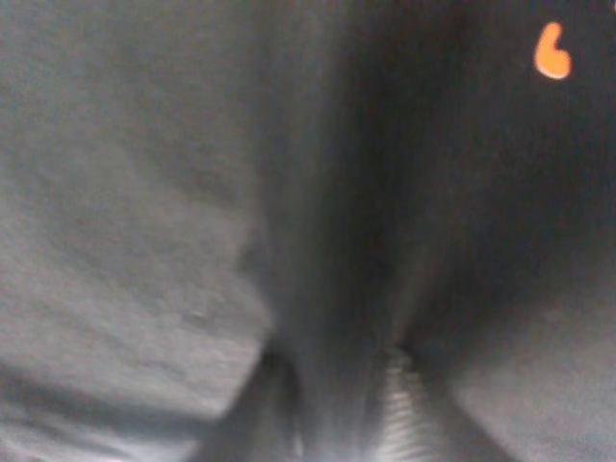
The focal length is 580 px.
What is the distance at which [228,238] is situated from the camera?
0.117 metres

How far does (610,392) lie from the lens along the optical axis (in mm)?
124

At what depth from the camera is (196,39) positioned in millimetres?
100

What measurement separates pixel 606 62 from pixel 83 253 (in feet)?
0.335

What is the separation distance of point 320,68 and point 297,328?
0.054 meters

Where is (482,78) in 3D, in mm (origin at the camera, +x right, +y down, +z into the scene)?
(29, -25, 97)

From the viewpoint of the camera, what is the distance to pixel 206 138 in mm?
109

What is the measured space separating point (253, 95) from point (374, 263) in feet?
0.130

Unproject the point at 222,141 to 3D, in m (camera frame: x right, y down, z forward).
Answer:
(-0.016, -0.016, 0.109)

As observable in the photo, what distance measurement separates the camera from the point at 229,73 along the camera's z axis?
0.337 ft

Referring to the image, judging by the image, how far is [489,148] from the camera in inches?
4.05

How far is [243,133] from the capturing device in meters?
0.108

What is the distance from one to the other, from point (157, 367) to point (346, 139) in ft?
0.221

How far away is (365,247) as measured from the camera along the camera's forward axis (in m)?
0.114

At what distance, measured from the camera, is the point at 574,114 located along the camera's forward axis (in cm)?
9.8

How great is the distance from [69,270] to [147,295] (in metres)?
0.016

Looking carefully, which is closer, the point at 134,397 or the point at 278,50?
the point at 278,50

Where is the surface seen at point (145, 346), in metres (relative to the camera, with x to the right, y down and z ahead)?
(-0.035, 0.026, 0.129)

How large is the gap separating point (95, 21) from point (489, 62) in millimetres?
66
